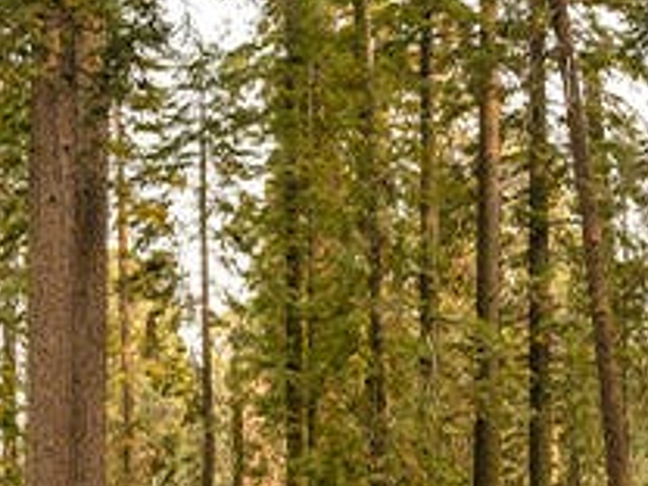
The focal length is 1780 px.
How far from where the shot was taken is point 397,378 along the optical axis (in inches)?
893

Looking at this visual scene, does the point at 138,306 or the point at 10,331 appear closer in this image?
the point at 10,331

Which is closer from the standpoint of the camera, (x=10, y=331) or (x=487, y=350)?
(x=487, y=350)

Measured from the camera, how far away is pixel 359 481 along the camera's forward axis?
77.7 feet

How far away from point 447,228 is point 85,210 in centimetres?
1239

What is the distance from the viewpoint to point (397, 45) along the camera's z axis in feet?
77.1

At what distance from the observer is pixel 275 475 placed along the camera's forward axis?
36.8 m

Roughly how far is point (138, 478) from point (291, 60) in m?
15.7

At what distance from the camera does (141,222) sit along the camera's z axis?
92.3 feet

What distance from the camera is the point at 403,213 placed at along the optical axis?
2550cm

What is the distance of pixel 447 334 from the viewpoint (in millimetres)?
24019

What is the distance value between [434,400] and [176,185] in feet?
20.2

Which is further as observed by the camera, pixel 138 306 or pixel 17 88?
pixel 138 306

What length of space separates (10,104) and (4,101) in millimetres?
571

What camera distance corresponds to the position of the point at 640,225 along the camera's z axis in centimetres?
1876

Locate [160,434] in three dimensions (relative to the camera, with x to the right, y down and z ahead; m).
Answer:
(-3.62, 4.24, 39.19)

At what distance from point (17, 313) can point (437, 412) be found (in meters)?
8.02

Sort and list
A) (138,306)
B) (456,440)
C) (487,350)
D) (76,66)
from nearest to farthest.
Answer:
(76,66) → (487,350) → (456,440) → (138,306)

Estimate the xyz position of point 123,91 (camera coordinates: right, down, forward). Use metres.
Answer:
(-1.35, -1.02, 11.92)

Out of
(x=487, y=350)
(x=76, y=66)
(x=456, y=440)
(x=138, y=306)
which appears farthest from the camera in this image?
(x=138, y=306)

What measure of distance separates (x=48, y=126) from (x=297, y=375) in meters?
12.6

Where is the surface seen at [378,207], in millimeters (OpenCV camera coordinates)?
(685, -458, 23056)

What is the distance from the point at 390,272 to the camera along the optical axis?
23.6 meters
